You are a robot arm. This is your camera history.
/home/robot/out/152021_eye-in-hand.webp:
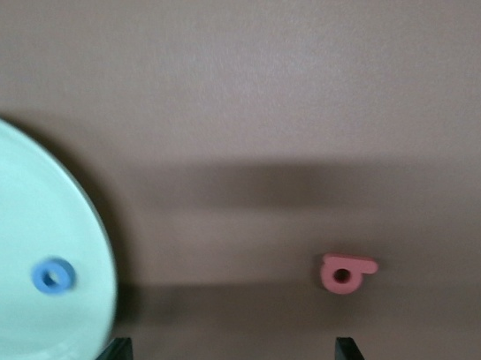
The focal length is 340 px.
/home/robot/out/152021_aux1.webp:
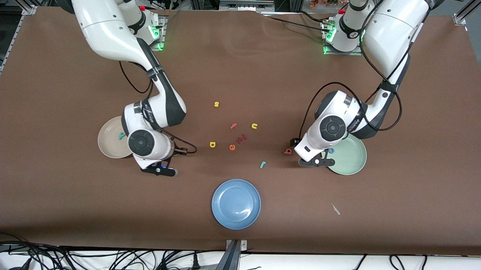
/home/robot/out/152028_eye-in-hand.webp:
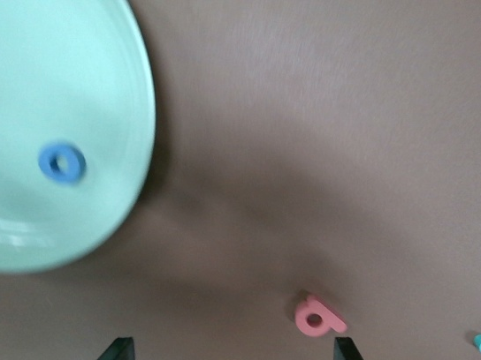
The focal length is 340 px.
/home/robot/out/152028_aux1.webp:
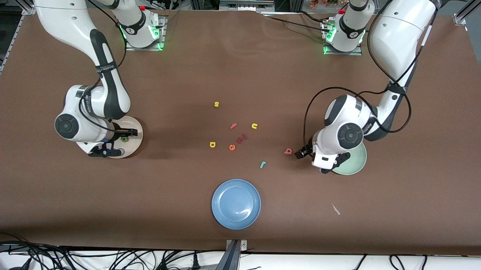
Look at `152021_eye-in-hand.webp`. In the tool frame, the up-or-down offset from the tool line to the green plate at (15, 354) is 42 mm down.
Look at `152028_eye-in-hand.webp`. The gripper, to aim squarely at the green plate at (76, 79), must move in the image up.
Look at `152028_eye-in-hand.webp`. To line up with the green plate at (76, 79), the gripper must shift left.
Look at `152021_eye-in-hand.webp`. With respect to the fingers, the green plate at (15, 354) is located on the left.
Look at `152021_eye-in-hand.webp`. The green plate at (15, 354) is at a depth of 239 mm.
